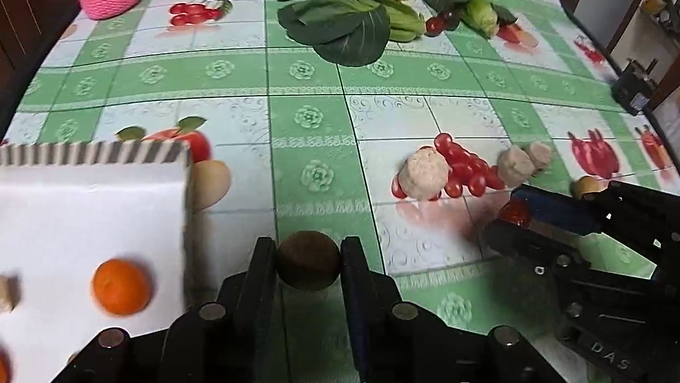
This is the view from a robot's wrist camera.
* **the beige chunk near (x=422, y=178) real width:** 3 centimeters
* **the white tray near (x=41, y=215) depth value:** 17 centimeters
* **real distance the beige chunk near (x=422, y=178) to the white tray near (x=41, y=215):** 25 centimeters
